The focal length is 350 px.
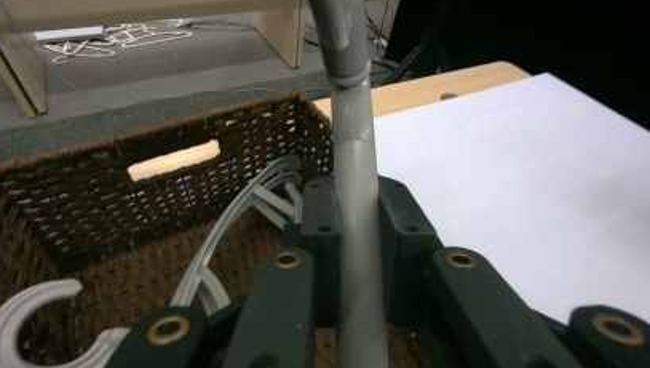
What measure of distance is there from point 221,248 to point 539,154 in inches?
18.79

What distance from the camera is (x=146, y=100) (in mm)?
1602

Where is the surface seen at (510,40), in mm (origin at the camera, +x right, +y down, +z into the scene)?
(680, -525, 1259)

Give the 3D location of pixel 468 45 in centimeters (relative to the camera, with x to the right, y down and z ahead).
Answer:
(60.1, -57.9, 143.8)

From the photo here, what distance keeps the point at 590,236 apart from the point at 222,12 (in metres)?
1.620

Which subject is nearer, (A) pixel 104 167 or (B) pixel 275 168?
(A) pixel 104 167

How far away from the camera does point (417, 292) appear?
0.081 metres

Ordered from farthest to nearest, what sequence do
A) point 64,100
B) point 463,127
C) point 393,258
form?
point 64,100 → point 463,127 → point 393,258

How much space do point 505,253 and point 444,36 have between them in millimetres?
1375

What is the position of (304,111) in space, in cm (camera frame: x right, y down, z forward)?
(-2.1, -7.2, 34.4)

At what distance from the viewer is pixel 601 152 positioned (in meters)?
0.543

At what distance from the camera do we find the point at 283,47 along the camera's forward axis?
1922mm

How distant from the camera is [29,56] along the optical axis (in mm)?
1508

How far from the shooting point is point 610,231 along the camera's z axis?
43.1cm

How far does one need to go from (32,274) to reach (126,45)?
81.16 inches

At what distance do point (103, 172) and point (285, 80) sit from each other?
1.638 metres

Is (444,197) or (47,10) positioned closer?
(444,197)

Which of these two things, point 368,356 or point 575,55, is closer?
point 368,356

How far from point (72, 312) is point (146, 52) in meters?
1.960

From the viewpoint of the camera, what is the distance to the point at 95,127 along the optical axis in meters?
1.438

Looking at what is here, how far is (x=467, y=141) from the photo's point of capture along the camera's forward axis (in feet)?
1.722

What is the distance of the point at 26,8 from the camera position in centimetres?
122.5

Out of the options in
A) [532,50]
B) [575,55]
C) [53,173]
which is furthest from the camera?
[532,50]
